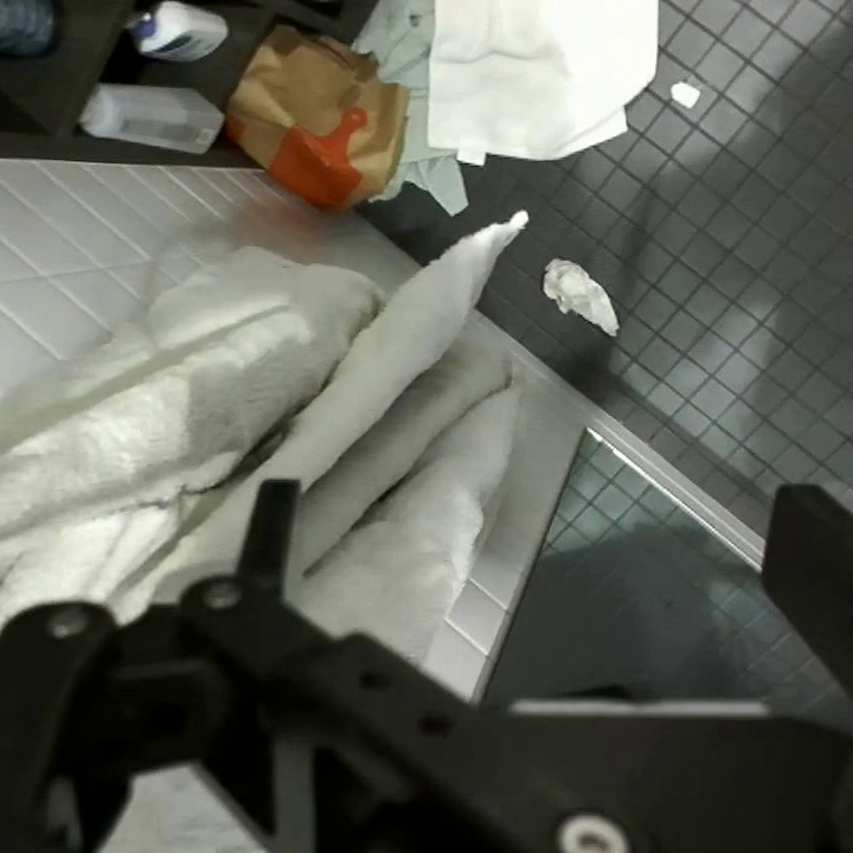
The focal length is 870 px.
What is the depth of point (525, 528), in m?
0.89
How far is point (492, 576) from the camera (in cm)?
75.4
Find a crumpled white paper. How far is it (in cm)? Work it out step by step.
Pixel: (579, 297)
Edges: (547, 265), (617, 334)
Size in the image = √((617 - 547)² + (334 - 265)²) = 98 px
Physical size ≈ 16.2 cm
Depth = focal length · physical size / size in the image = 870 · 16.2 / 98 = 143.8 cm
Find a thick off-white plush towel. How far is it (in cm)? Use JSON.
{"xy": [127, 428], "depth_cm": 30.3}
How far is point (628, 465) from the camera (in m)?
1.44
